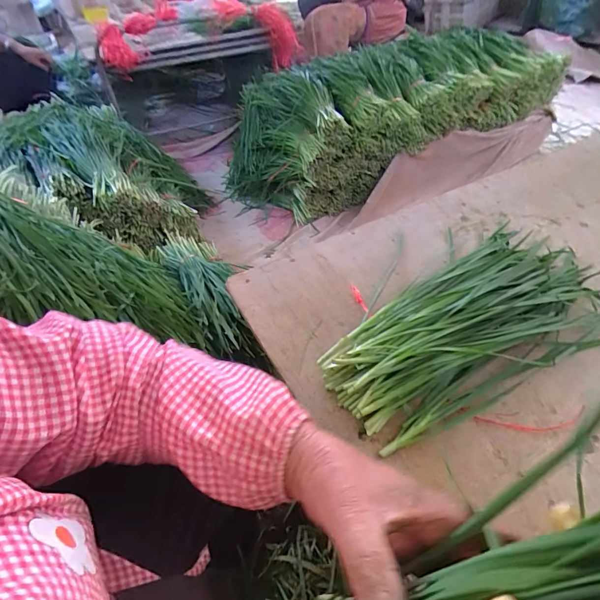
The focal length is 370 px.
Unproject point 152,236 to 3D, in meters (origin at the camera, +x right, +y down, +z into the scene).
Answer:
(-0.430, -0.185, 1.083)

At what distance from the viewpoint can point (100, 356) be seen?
0.879ft

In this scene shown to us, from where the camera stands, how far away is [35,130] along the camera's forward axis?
1.072 metres

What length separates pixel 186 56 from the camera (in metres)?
1.342

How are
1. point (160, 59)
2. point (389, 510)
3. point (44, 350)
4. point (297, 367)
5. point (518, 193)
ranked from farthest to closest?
point (160, 59)
point (518, 193)
point (297, 367)
point (44, 350)
point (389, 510)

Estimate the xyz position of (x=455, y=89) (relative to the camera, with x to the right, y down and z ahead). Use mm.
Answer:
(477, -646, 1146)

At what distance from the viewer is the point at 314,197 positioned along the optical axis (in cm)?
125.0

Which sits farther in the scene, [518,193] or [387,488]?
[518,193]

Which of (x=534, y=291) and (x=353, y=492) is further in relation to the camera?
(x=534, y=291)

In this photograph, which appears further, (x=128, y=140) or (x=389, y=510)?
(x=128, y=140)

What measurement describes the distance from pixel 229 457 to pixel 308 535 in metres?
0.502

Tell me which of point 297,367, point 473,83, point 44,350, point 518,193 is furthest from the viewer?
point 473,83

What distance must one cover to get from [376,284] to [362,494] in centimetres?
36.8

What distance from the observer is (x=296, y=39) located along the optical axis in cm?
145.9

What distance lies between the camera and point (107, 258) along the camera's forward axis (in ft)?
2.353

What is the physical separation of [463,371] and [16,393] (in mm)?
404

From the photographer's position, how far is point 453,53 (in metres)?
1.219

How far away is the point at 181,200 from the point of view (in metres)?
1.164

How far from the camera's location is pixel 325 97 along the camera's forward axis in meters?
1.181

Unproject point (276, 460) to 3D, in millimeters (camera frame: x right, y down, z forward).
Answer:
(-15, 100, 232)

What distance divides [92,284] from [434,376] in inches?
22.42

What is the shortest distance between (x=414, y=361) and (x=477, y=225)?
0.340m

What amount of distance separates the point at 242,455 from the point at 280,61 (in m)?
1.812
